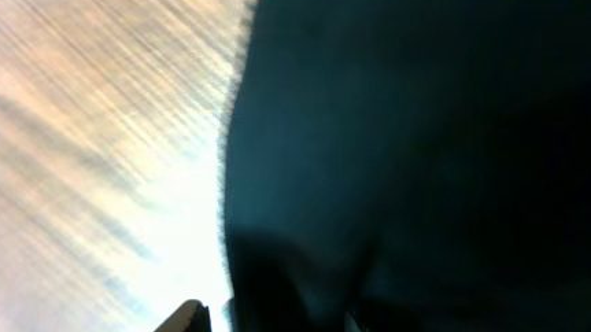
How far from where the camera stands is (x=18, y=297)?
0.18 metres

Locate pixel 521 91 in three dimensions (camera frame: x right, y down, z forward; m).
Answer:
(0.041, -0.014, 0.082)

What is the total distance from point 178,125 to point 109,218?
48 millimetres

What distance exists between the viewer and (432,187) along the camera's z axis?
9.6 cm

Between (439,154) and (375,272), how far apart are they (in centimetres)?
3.3

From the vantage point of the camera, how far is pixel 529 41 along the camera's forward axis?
0.258 feet

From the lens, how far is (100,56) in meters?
0.12

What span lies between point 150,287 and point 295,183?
69 millimetres

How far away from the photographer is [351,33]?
9.1cm

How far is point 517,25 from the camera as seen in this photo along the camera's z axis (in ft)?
0.26

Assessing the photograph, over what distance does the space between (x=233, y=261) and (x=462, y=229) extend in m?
0.06

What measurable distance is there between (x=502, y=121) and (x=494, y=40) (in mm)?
15

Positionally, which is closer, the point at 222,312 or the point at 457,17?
the point at 457,17

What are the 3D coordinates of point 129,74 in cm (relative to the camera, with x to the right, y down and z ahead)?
(-4.5, -2.5, 11.7)

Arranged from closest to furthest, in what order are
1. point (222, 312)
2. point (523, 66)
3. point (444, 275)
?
point (523, 66), point (444, 275), point (222, 312)

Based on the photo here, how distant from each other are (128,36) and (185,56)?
0.75 inches

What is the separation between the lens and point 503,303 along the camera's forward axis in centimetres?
9.8

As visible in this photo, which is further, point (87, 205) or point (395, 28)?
point (87, 205)

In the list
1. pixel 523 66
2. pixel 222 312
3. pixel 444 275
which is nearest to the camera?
pixel 523 66

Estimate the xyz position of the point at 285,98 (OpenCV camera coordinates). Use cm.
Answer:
(-0.2, -1.5, 10.1)

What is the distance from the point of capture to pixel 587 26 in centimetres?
7.4

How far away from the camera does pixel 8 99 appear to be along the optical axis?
14.4 centimetres
